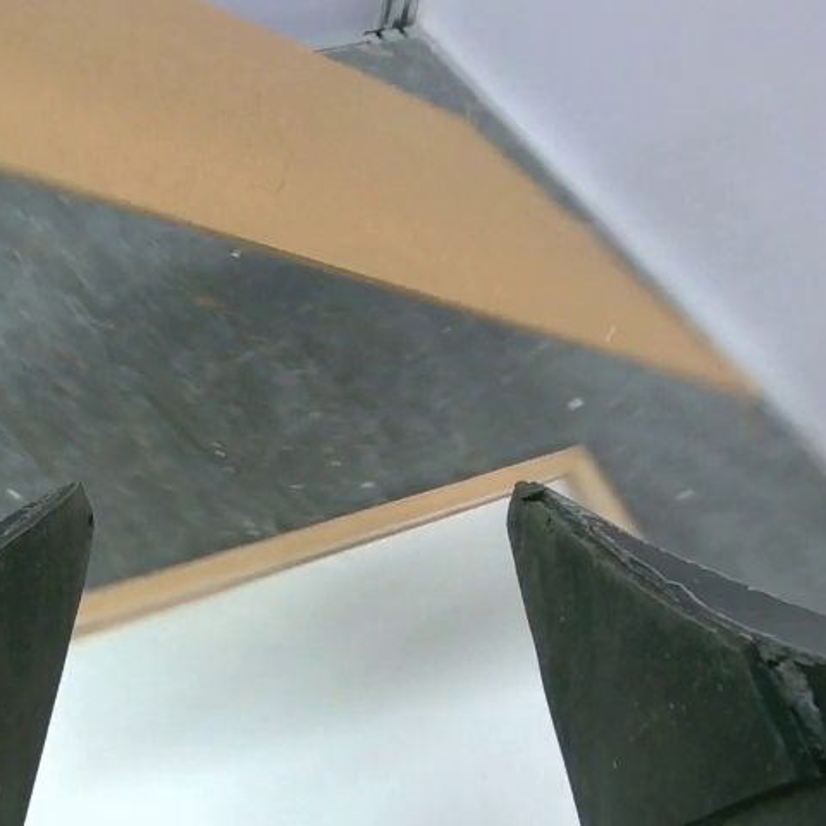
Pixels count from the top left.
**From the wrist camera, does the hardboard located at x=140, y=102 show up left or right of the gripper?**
left

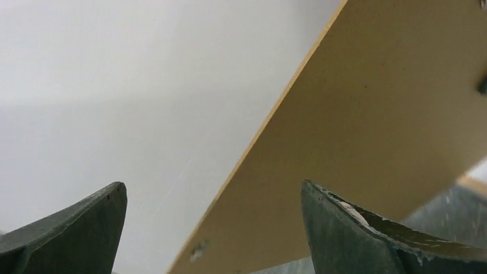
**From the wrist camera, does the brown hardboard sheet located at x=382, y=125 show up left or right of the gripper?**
right

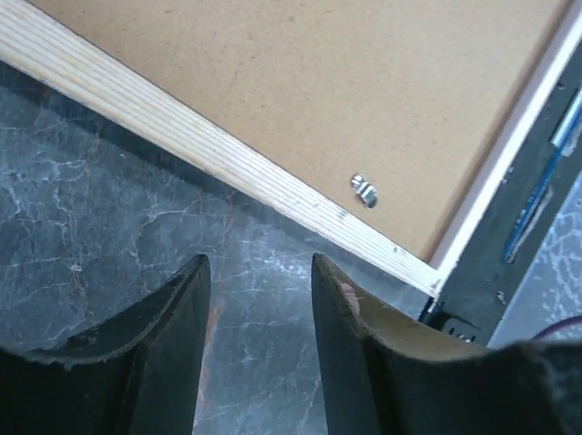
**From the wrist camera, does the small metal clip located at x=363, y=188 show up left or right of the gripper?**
right

